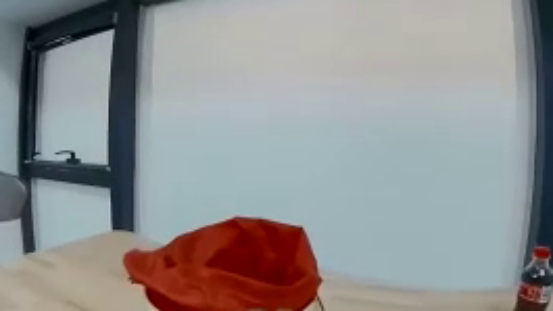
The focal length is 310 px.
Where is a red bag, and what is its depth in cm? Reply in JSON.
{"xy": [270, 251], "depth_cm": 35.0}
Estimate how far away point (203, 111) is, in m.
1.293
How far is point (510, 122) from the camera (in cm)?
89.4
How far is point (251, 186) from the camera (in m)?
1.222
